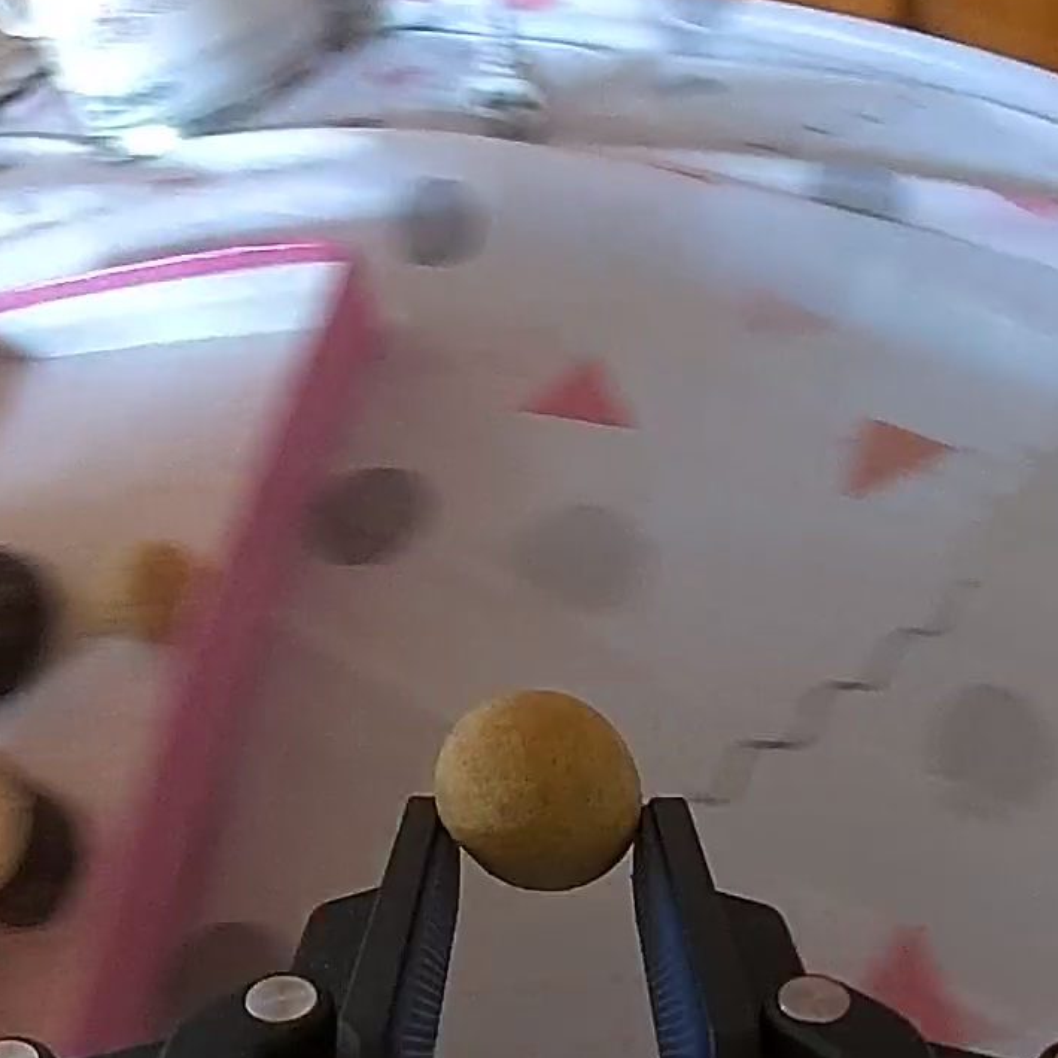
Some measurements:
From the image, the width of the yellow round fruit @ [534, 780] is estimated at 2.6cm.
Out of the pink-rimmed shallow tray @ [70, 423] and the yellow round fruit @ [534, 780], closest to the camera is the yellow round fruit.
